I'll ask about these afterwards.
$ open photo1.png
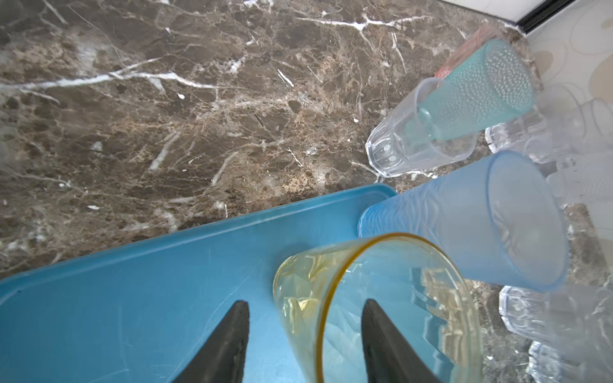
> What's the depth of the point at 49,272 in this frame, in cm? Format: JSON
{"answer_cm": 15.7}
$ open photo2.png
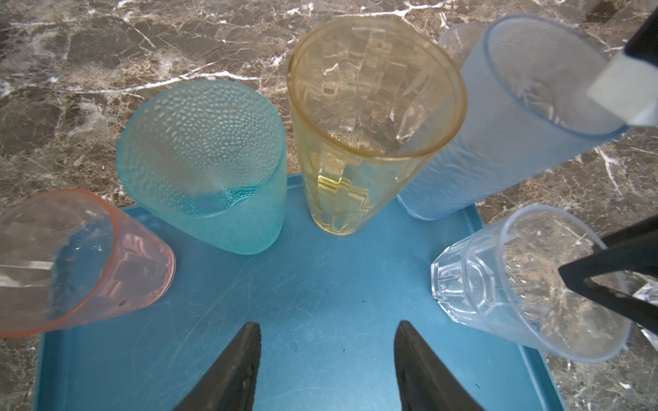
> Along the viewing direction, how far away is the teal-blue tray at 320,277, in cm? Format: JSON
{"answer_cm": 20.9}
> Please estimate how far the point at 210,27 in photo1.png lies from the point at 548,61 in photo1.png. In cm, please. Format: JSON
{"answer_cm": 78.6}
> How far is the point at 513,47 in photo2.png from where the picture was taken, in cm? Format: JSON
{"answer_cm": 14.4}
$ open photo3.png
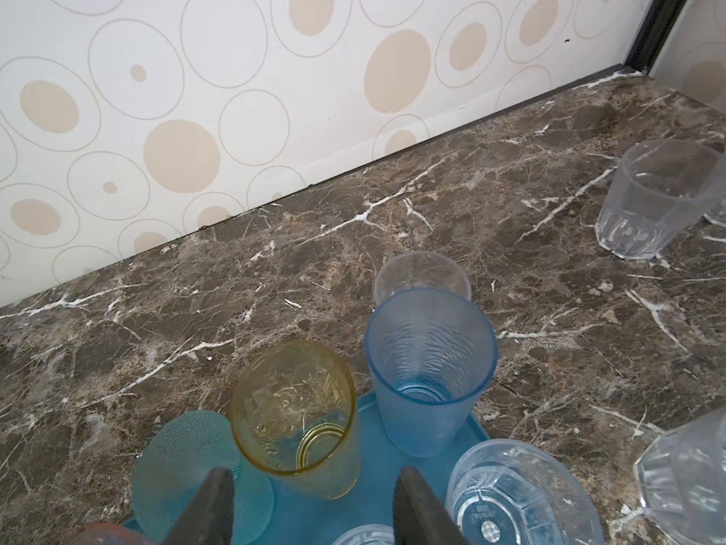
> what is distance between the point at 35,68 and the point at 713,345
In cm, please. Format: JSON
{"answer_cm": 73.9}
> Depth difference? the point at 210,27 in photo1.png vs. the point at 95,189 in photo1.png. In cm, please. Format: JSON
{"answer_cm": 6.4}
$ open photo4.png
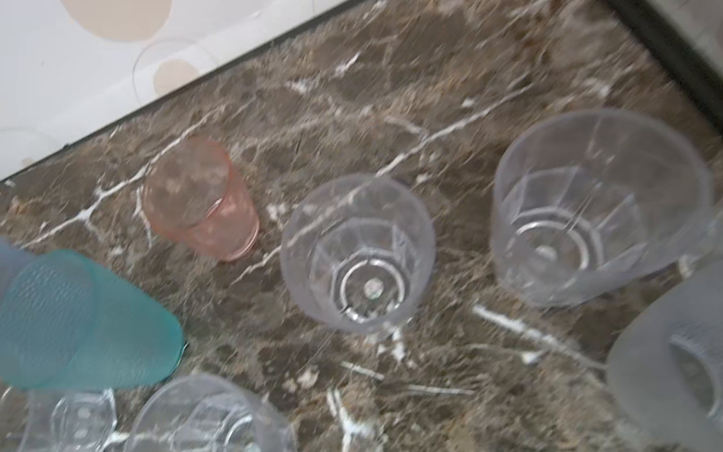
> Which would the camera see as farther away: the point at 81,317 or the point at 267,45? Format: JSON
{"answer": "point at 267,45"}
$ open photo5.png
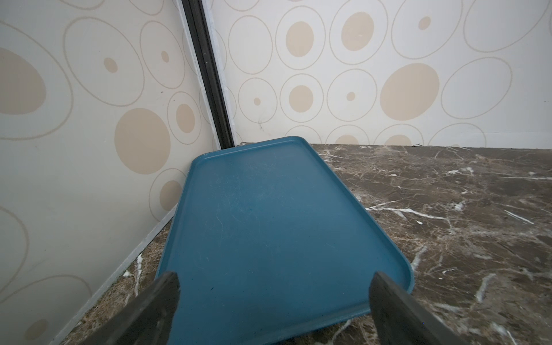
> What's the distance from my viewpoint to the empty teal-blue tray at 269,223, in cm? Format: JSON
{"answer_cm": 28.2}
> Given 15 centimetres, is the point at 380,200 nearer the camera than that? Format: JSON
{"answer": false}
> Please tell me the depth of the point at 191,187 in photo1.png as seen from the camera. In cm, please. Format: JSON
{"answer_cm": 20.6}
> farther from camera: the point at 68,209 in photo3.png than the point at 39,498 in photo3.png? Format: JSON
{"answer": true}
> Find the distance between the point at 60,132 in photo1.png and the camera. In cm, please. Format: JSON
{"answer_cm": 18.0}
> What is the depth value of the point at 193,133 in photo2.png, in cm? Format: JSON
{"answer_cm": 14.2}
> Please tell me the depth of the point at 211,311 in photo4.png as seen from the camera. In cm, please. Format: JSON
{"answer_cm": 31.1}
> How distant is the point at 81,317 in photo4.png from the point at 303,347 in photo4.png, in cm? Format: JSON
{"answer_cm": 15.2}
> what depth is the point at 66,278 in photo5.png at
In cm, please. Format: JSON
{"answer_cm": 24.1}
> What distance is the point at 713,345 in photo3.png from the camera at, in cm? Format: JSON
{"answer_cm": 37.6}
